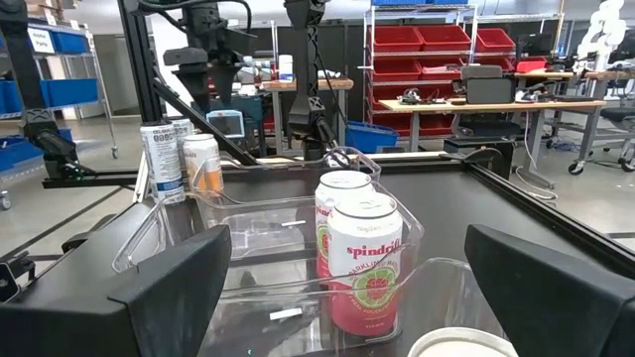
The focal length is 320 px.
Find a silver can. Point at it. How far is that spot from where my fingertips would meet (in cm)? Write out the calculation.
Where the fingertips would meet: at (349, 235), depth ≈ 10.9 cm
Silver can: at (157, 130), depth ≈ 54.9 cm
Forward = object depth − fingertip depth = 54.9 − 10.9 = 44.0 cm
Right of the fingertips ≈ -28.8 cm
Down from the fingertips ≈ -10.6 cm
Total distance = √(forward² + right² + down²) = √(44.0² + (-28.8)² + (-10.6)²) = 53.6 cm
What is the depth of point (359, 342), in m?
0.295
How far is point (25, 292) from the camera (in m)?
0.373
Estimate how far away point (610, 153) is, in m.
3.203
